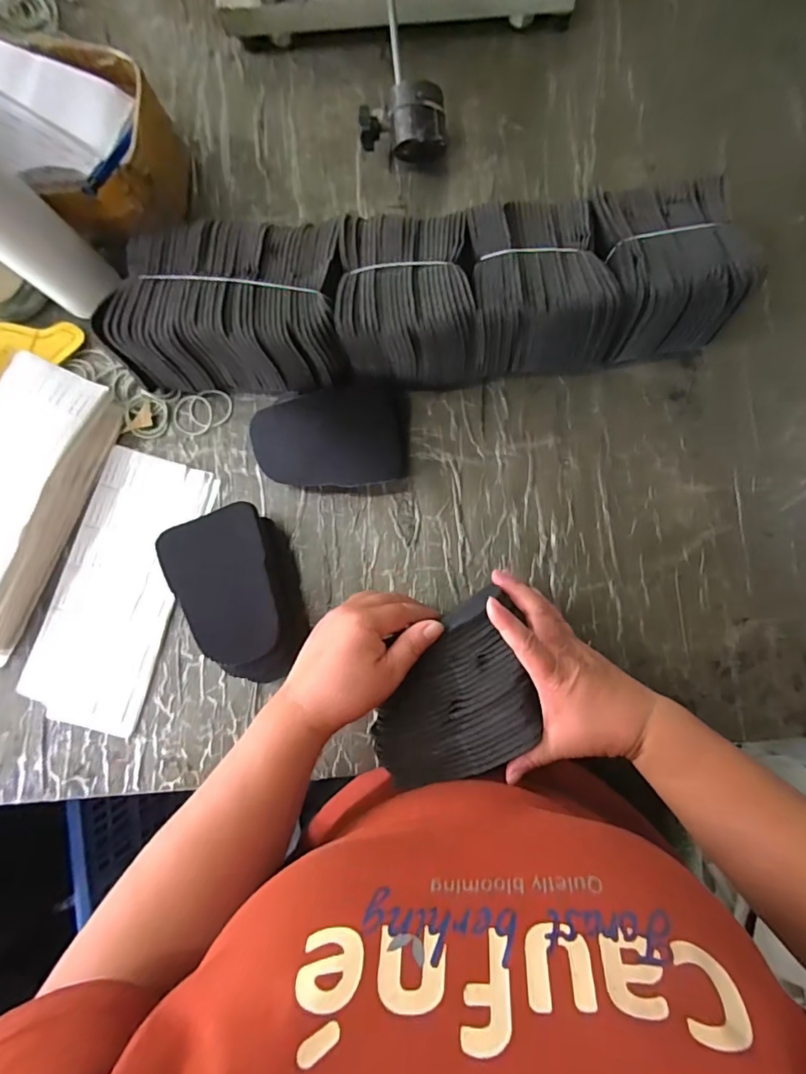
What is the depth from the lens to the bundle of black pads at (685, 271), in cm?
45.1
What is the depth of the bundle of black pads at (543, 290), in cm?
45.4
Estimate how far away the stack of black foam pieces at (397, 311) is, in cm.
45.7
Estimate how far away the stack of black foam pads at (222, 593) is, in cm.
45.3
